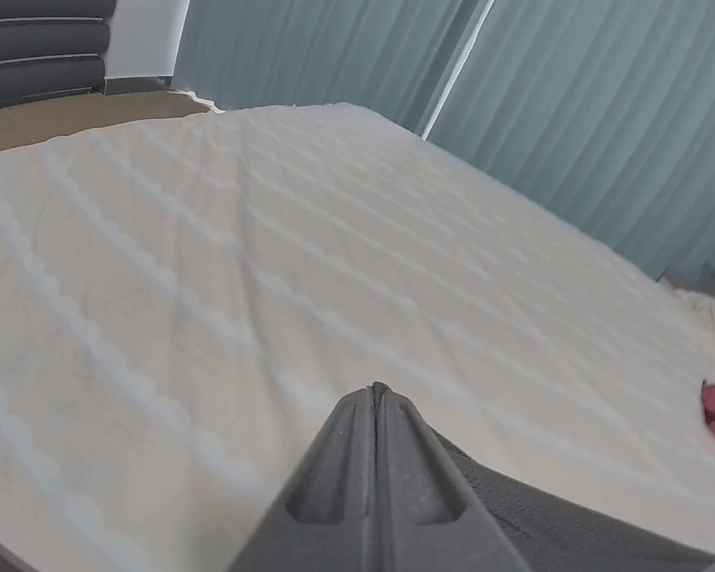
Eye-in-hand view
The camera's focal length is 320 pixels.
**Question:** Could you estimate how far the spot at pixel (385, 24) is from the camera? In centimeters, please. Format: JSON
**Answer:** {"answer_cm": 110.3}

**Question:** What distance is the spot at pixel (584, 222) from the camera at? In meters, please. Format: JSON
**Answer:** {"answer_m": 1.257}

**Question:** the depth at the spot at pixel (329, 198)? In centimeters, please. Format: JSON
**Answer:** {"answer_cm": 45.4}

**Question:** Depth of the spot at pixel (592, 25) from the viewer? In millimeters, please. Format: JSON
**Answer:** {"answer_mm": 818}

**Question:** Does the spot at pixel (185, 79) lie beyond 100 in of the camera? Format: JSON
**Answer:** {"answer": false}

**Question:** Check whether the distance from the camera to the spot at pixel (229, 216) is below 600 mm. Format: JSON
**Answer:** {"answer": true}

